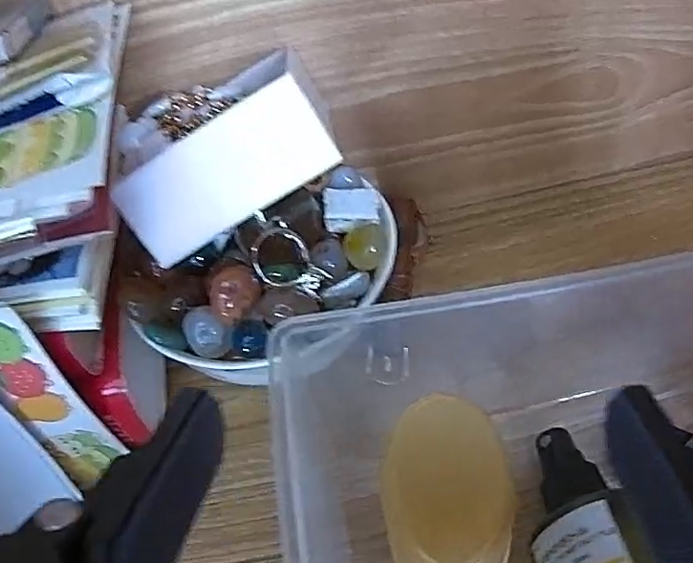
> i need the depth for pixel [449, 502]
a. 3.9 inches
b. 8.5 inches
a.
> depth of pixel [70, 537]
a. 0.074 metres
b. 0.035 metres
a.
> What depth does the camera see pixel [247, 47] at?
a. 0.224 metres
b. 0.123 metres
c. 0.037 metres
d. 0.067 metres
a.
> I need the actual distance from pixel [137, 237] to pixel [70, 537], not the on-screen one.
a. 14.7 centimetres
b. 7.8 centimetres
a.
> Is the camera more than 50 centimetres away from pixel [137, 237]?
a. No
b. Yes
a.
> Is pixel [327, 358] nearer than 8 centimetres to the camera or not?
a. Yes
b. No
b.
